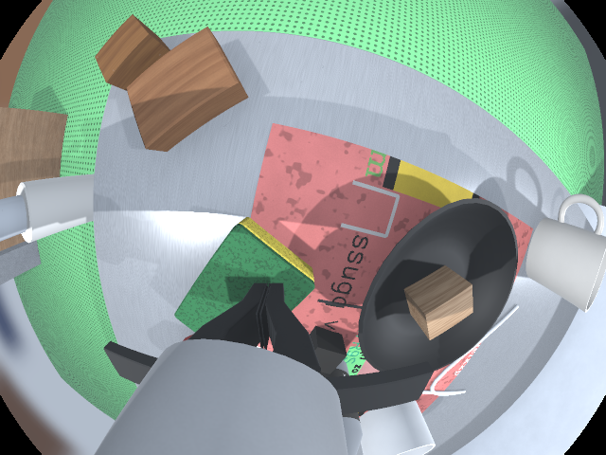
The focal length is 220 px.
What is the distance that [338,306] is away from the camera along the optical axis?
0.15 metres

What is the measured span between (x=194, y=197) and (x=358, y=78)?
0.14 meters

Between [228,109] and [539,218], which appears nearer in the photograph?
[228,109]

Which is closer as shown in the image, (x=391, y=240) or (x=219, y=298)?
(x=219, y=298)

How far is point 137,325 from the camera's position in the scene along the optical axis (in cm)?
16.4

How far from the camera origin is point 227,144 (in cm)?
12.8

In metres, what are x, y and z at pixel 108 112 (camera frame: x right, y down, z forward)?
(-0.172, -0.102, 0.115)

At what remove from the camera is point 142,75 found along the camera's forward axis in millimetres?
88

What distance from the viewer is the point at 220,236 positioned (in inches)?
5.59

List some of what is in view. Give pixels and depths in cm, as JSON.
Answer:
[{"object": "bowl", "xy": [440, 244], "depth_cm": 14.1}, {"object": "block", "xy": [328, 348], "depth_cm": 13.8}, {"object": "sponge", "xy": [240, 273], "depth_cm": 11.9}, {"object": "mug", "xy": [396, 431], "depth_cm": 15.0}]

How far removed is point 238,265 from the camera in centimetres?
11.7

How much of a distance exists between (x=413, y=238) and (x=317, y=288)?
2.97 inches

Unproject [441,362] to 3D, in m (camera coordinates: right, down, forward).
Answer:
(0.126, 0.123, 0.140)

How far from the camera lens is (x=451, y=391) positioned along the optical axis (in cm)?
20.0

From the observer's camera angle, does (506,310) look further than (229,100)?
Yes

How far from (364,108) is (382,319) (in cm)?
15.2

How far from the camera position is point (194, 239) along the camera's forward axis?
142 mm

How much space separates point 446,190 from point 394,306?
0.10m
